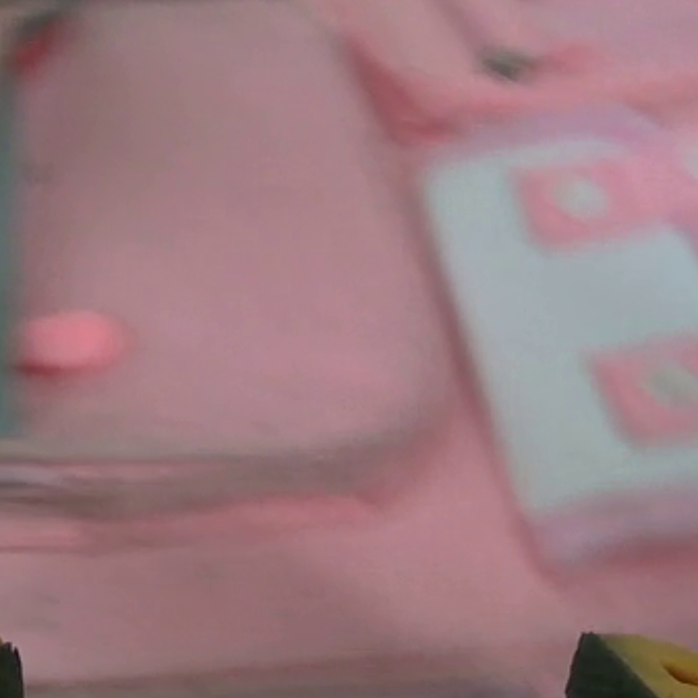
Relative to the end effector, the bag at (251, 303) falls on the left.
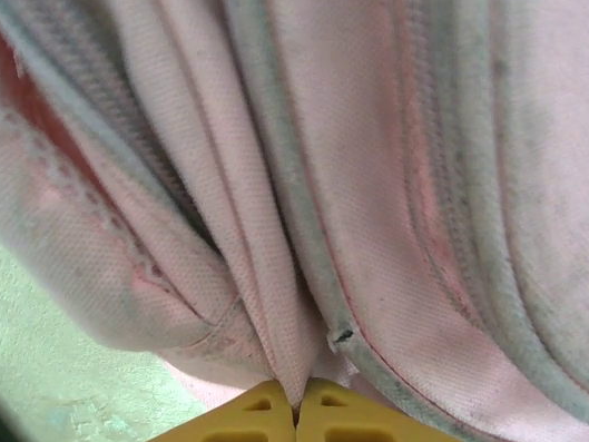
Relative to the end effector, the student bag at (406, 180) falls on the right.
